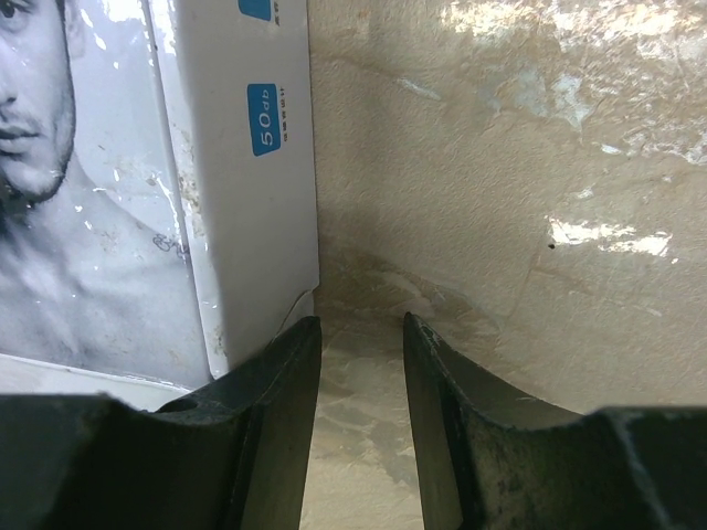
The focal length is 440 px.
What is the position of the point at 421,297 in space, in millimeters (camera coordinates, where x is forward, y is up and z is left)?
(147, -9, -20)

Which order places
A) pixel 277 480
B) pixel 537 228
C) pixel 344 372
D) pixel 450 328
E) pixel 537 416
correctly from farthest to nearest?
pixel 344 372 → pixel 450 328 → pixel 537 228 → pixel 277 480 → pixel 537 416

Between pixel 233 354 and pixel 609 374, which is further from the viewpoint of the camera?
pixel 609 374

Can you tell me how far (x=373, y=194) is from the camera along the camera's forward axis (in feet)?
0.451

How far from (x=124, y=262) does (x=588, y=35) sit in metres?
0.124

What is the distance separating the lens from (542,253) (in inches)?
5.10

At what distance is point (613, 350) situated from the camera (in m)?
0.135

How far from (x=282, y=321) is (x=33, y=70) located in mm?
82

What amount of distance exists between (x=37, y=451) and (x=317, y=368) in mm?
122

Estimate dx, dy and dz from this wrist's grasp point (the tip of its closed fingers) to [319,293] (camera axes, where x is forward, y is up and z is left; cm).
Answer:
(0.8, 1.0, 1.4)

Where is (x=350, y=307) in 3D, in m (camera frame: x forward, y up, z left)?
(0.156, -0.013, 0.004)

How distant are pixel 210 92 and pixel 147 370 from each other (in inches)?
2.79

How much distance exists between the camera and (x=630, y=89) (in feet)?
0.353

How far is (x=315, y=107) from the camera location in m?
0.131

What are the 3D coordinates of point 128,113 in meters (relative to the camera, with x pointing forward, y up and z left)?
(0.083, 0.031, 0.045)

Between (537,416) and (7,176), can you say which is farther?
(7,176)

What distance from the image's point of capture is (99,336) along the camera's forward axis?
0.367ft

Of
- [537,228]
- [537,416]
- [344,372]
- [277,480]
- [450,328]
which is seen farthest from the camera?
[344,372]

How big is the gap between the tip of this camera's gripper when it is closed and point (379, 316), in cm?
0.9

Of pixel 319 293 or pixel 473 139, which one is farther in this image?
pixel 319 293

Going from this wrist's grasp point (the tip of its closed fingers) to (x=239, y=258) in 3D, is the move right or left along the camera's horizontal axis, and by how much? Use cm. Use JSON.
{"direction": "left", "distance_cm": 2.8}

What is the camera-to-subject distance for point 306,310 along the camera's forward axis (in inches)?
5.84

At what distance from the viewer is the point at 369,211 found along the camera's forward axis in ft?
0.459

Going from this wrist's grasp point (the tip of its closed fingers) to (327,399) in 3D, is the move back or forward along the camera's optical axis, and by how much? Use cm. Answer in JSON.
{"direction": "forward", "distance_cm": 2.8}

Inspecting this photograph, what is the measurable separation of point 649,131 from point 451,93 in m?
0.052

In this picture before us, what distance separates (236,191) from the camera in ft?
0.324

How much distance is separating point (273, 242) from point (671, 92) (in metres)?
0.107
